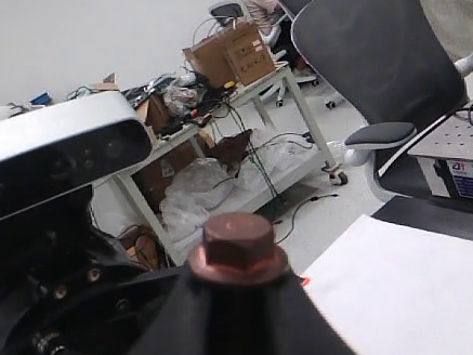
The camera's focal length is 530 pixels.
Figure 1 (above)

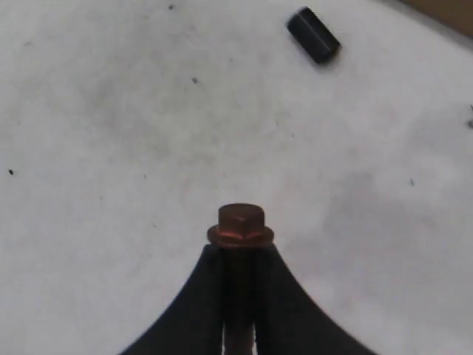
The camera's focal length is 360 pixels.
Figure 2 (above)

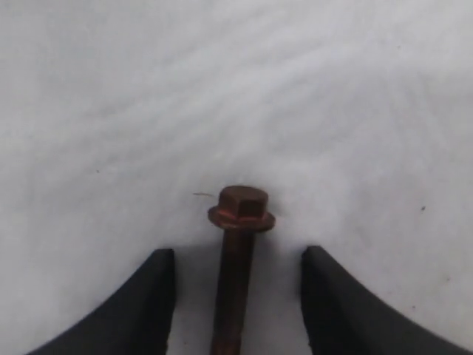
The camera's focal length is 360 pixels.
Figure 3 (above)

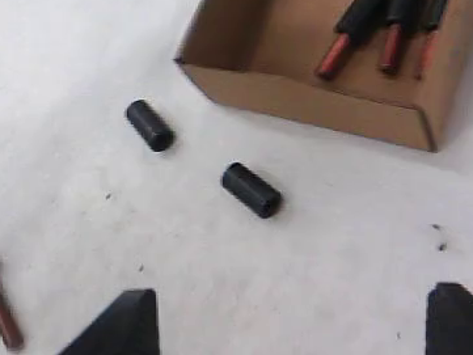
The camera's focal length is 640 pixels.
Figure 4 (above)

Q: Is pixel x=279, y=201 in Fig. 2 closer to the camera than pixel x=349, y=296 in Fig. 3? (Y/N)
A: N
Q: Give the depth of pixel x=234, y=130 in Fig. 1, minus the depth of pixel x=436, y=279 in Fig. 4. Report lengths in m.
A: 2.43
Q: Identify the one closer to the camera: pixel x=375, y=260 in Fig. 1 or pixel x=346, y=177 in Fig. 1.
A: pixel x=375, y=260 in Fig. 1
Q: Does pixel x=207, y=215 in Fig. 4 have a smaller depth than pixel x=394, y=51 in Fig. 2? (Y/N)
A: N
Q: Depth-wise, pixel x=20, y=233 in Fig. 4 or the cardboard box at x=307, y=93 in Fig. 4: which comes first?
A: cardboard box at x=307, y=93 in Fig. 4
